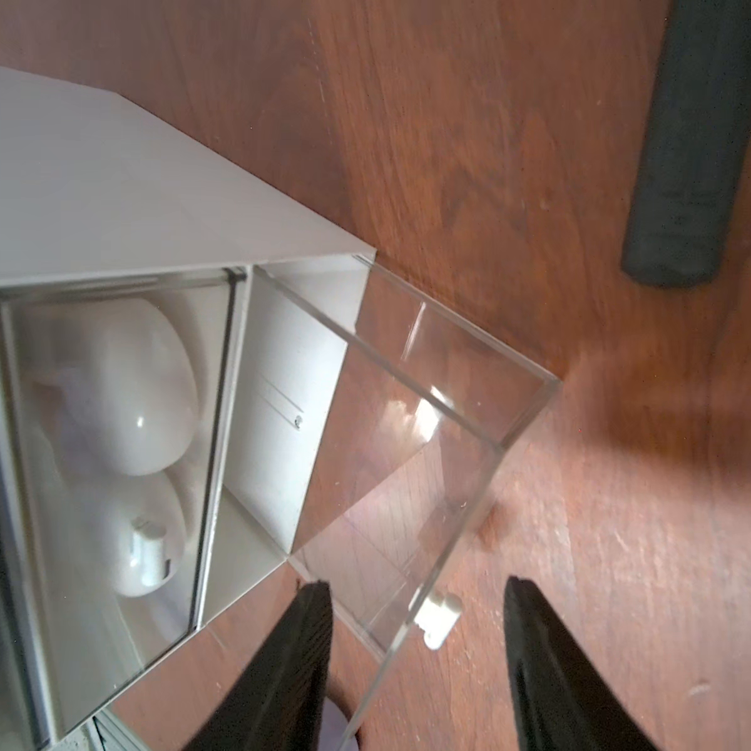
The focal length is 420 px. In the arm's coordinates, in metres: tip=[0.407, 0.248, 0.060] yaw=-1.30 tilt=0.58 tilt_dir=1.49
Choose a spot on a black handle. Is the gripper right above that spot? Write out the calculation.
Black handle: pixel (679, 162)
Where the gripper would land: (505, 501)
Error right in the image ≈ 0.036 m
Error up in the image ≈ 0.089 m
Image right, in the arm's axes = (cos(yaw), sin(yaw)) = (cos(-1.30), sin(-1.30)) = (0.267, -0.964)
Image up, in the arm's axes = (-sin(yaw), cos(yaw)) = (0.964, 0.267)
Move = error right * image right + error up * image up = 0.036 * (0.267, -0.964) + 0.089 * (0.964, 0.267) = (0.095, -0.011) m
Goal = tip + move = (0.407, 0.248) + (0.095, -0.011) = (0.502, 0.237) m
Distance to move = sqrt(0.095^2 + (-0.011)^2) = 0.096 m
Lined up (within 0.02 m)? 0.096 >= 0.02, so no
